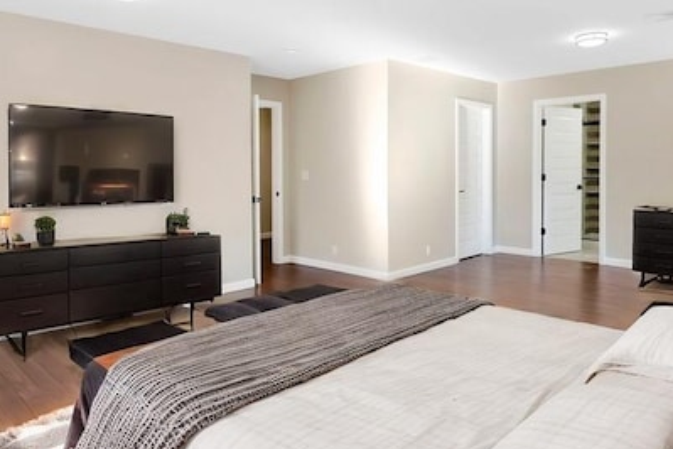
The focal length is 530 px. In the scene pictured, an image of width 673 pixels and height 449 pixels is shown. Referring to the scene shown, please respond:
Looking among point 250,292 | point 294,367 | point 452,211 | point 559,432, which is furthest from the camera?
point 452,211

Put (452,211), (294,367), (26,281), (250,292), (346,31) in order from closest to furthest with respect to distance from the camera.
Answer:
(294,367), (26,281), (346,31), (250,292), (452,211)

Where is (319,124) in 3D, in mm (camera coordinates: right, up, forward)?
(-202, 1250, 6497)

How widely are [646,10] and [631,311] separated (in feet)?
8.17

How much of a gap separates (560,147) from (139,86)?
555 cm

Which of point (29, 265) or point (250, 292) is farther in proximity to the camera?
point (250, 292)

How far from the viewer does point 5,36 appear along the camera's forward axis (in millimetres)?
3921

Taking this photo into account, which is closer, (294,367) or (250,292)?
(294,367)

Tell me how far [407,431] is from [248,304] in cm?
202

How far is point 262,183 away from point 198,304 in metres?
4.12

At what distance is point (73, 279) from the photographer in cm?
390

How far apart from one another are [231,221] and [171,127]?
1.15 metres

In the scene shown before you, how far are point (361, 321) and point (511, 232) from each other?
5.68m

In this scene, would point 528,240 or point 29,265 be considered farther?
point 528,240

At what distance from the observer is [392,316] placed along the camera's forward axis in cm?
247

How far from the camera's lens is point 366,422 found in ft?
4.85

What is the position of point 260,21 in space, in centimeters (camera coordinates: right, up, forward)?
(-60, 162, 413)

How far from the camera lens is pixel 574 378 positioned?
176 centimetres

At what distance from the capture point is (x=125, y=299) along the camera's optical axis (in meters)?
4.17

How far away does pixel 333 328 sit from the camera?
7.48 ft

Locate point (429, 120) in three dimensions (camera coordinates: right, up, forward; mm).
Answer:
(1122, 1257, 6295)

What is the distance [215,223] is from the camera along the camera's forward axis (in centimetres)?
530

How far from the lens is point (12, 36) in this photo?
3951 millimetres
